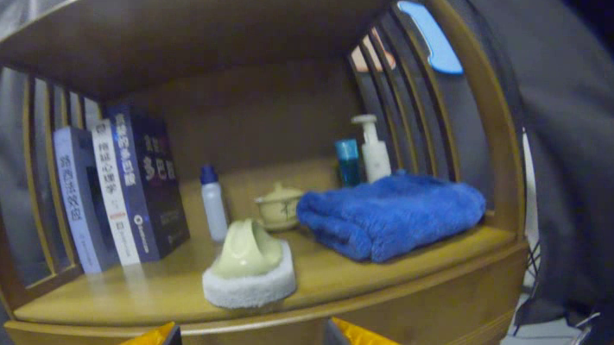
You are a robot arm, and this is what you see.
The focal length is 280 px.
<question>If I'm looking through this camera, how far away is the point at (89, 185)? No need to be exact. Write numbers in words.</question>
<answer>Thirty-three centimetres</answer>
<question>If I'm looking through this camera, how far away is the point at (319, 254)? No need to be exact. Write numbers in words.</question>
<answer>Twenty-eight centimetres</answer>
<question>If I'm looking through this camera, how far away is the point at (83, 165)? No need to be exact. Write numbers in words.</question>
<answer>Thirty-two centimetres</answer>
